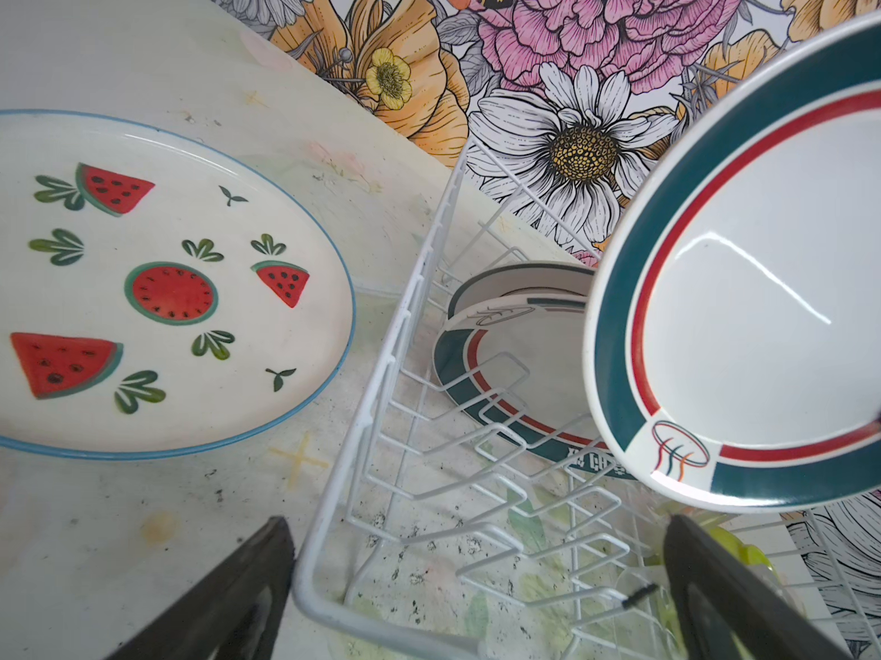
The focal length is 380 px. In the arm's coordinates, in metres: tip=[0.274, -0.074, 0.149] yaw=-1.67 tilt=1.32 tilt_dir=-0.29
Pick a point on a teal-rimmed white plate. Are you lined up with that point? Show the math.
Teal-rimmed white plate: pixel (818, 263)
Where the gripper would land if lowered straight down: (290, 633)
Offset right in the image ≈ 0.093 m
Offset up in the image ≈ 0.085 m
Image right, in the arm's axes = (cos(yaw), sin(yaw)) = (cos(-1.67), sin(-1.67)) = (-0.099, -0.995)
Image up, in the arm's axes = (-sin(yaw), cos(yaw)) = (0.995, -0.099)
Move = offset right × image right + offset up × image up = 0.093 × (-0.099, -0.995) + 0.085 × (0.995, -0.099) = (0.075, -0.101) m
New position = tip + move = (0.274, -0.074) + (0.075, -0.101) = (0.349, -0.175) m
Distance to move = √(0.075² + (-0.101)²) = 0.126 m
Lined up (within 0.02 m)? 0.126 ≥ 0.02, so no
